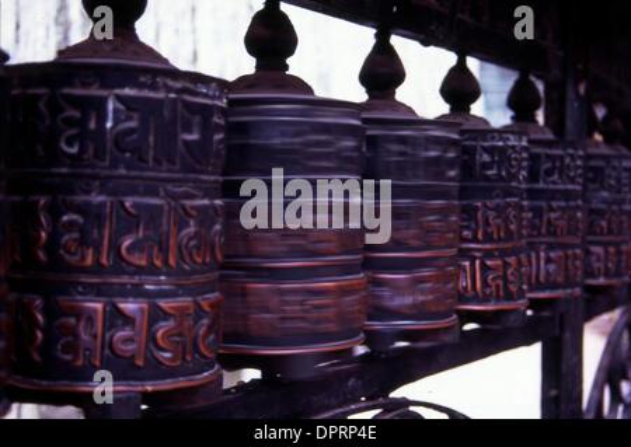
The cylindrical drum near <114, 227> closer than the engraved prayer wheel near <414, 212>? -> Yes.
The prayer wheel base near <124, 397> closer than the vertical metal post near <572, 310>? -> Yes.
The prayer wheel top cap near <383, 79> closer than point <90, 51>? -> No.
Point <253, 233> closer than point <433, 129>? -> Yes.
